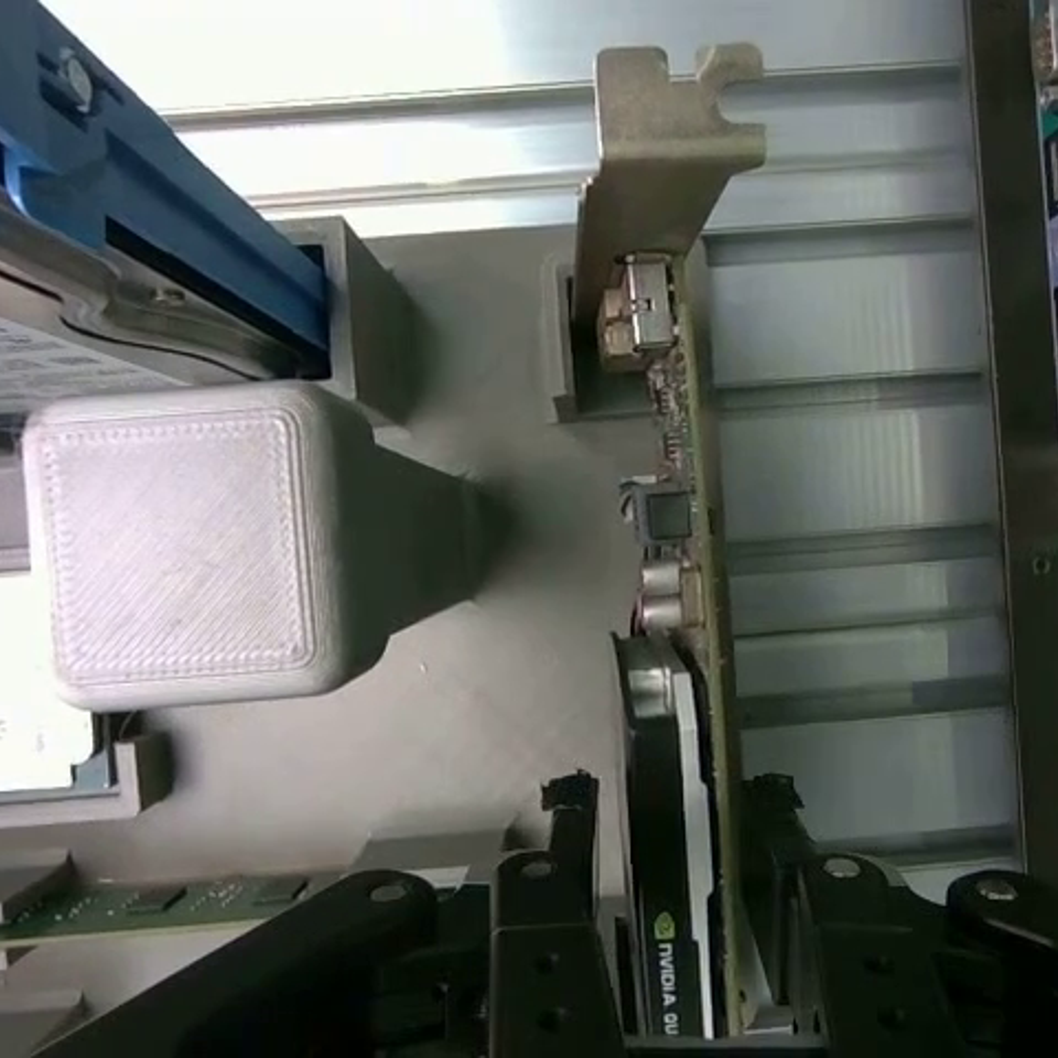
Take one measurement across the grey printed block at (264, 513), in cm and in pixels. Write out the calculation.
Actual size ≈ 2.8 cm
Edge pixels: (254, 383), (280, 697)
Size in pixels = √((280 - 254)² + (697 - 383)²) = 315 px
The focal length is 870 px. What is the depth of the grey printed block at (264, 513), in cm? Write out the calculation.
Distance = focal length × actual size / size in pixels = 870 × 2.8 / 315 = 7.7 cm
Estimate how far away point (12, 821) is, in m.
0.20
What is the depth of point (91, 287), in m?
0.11
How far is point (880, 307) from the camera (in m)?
0.22
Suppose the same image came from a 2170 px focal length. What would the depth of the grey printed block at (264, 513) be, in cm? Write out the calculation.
Distance = focal length × actual size / size in pixels = 2170 × 2.8 / 315 = 19.3 cm
